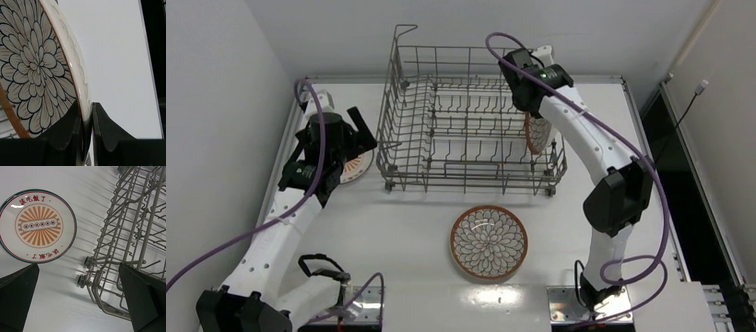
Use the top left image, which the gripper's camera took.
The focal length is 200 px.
**Question:** Depth to the cream petal plate at 31,55, please. Give it in cm. No need to be exact.
**Answer:** 20

**Question:** Find the distance between the spot at pixel 50,45 and the camera. Give it in cm. No need to be exact.
**Answer:** 17

**Question:** Is the camera more than 20 cm away from the spot at pixel 72,16? Answer yes or no.
**Answer:** yes

**Question:** Based on this photo, what's the distance between the cream petal plate at 31,55 and the spot at pixel 32,10 in cm? No need to be exact.
**Answer:** 5

**Question:** What's the depth of the spot at pixel 44,42 in this frame in cm? No need to be exact.
**Answer:** 18

